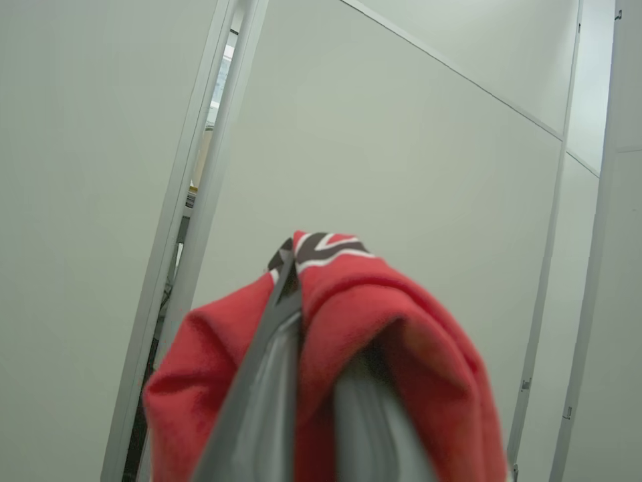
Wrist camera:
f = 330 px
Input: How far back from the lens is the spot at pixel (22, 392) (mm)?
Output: 426 millimeters
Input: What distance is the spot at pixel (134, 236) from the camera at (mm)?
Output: 483 millimeters
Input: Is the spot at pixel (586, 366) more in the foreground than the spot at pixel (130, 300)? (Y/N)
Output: N
